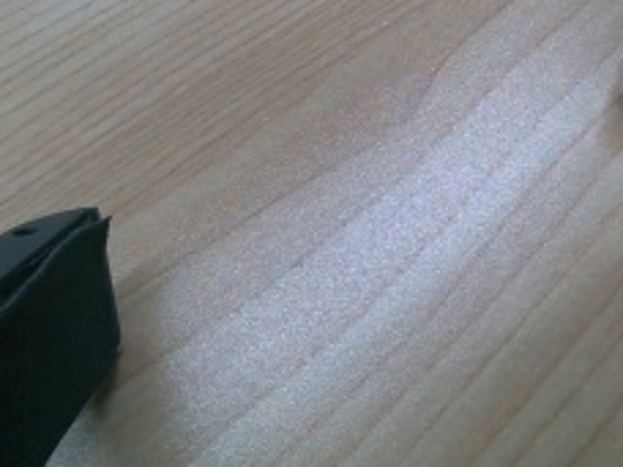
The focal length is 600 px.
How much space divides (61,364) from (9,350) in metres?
0.010

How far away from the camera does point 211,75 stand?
0.389ft

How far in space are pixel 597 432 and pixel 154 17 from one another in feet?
0.371

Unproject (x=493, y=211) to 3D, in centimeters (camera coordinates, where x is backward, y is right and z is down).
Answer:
(-10.2, 3.2, -0.4)

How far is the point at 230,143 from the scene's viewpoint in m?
0.112

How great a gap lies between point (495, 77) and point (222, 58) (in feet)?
0.177

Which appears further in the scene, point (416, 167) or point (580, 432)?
point (416, 167)

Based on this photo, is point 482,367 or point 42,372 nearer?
point 42,372

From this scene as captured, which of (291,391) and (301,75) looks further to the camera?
(301,75)

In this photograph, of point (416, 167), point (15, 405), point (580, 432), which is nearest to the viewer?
point (15, 405)

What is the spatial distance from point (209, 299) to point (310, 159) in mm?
31

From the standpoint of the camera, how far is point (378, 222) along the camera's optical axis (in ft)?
0.339

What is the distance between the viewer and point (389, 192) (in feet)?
0.346

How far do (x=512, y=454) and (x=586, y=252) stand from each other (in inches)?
1.44

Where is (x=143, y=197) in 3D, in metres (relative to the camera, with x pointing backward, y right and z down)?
(-0.109, -0.029, -0.006)

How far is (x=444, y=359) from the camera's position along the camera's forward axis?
3.66 inches

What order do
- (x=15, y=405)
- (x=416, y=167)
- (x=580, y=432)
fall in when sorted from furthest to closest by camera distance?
(x=416, y=167) → (x=580, y=432) → (x=15, y=405)

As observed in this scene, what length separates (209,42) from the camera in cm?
12.2

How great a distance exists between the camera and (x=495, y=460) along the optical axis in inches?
3.40

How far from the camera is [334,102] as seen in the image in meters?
0.114

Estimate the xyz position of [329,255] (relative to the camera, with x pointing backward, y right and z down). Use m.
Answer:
(-0.102, 0.003, 0.004)

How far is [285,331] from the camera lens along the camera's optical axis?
9.7 centimetres

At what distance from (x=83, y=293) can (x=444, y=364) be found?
0.176ft
